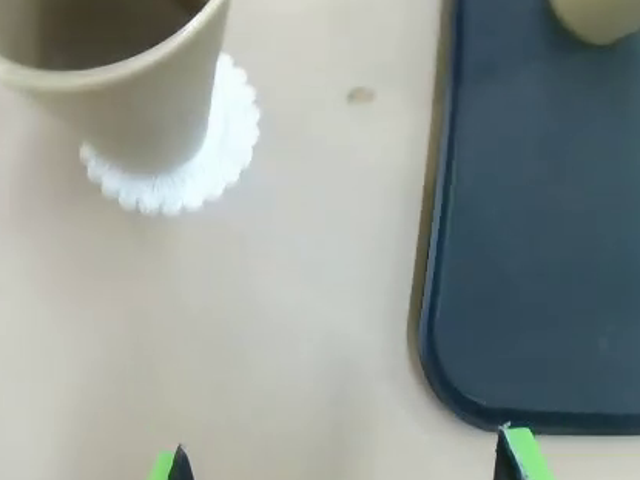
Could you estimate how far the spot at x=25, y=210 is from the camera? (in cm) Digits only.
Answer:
26.8
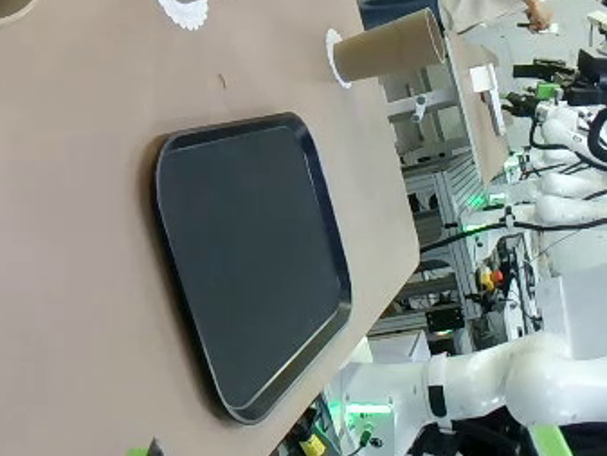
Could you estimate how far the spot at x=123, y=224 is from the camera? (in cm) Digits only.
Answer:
47.6
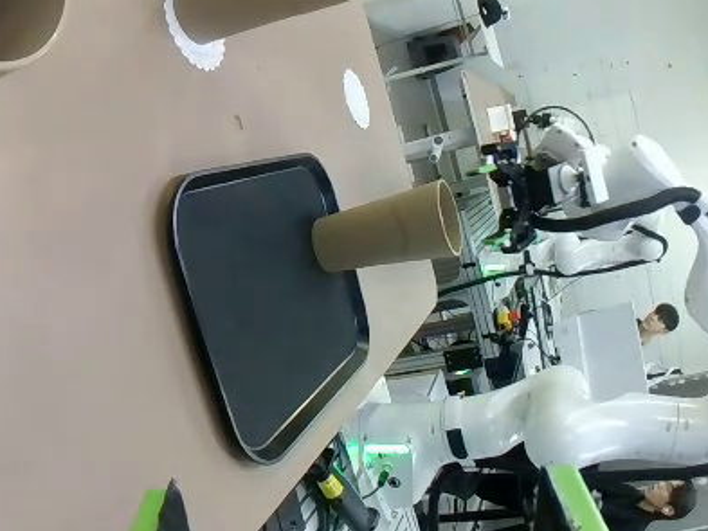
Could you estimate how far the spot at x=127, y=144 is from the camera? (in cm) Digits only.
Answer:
47.7
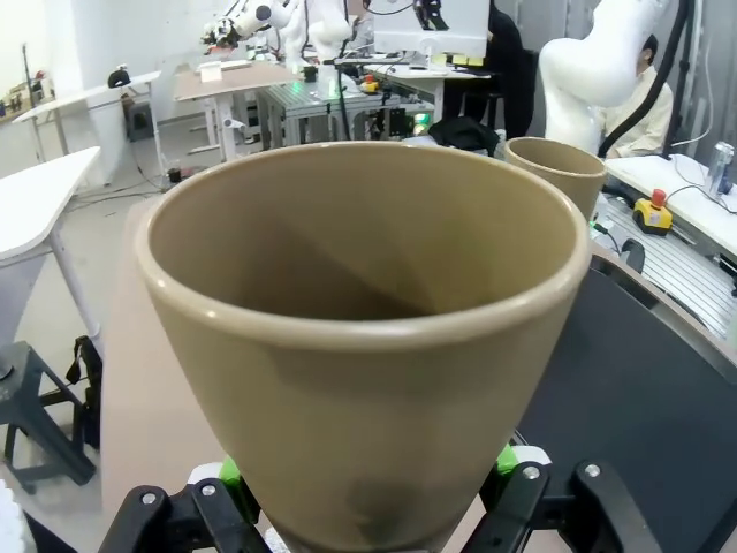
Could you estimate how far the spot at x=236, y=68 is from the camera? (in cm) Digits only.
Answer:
211.1
